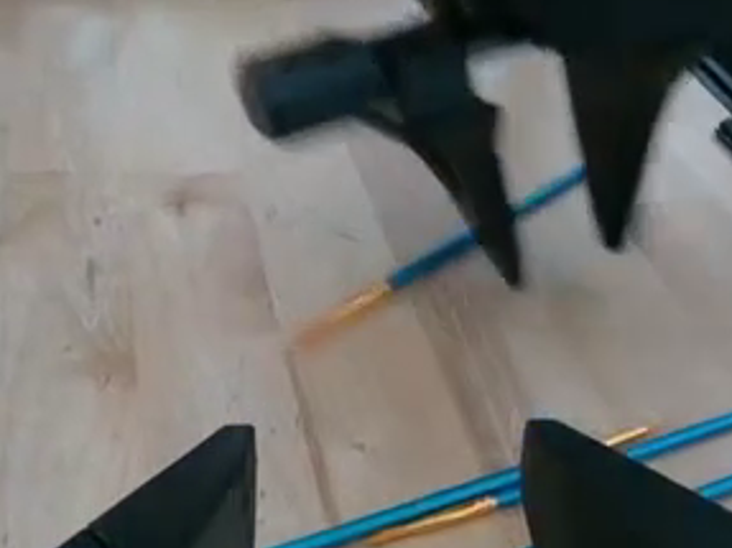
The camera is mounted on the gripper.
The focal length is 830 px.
What is the depth value of the spot at (136,284)?
Answer: 28.0cm.
Check which of the spot at (8,388) and the spot at (292,166) is farther from the camera.
Answer: The spot at (292,166).
Identify whichever of the spot at (664,383) and the spot at (144,541) lies farther from the camera.
Answer: The spot at (664,383).
I want to know how far the spot at (304,228) is from the camera.
Answer: 31.0cm.
How far from the camera would you say the spot at (144,533) is?
Answer: 7.1cm.
